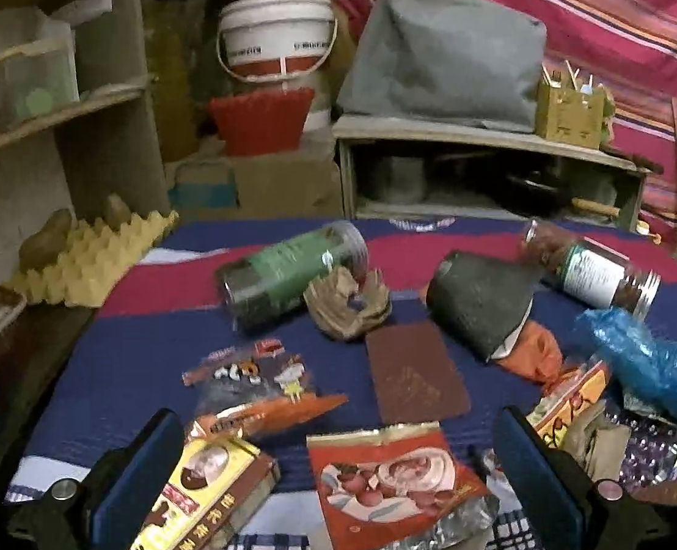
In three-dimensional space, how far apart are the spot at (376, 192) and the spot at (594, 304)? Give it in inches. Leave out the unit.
26.1
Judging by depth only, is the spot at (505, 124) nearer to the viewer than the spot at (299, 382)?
nope
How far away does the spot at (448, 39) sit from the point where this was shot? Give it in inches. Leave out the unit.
27.2
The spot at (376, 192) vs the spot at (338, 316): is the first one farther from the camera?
yep
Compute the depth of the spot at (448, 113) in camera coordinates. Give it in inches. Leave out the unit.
31.3
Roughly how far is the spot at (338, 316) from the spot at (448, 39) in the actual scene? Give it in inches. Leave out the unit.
28.9
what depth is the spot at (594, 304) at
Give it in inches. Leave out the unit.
11.5
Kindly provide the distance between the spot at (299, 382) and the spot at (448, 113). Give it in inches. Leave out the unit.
31.1
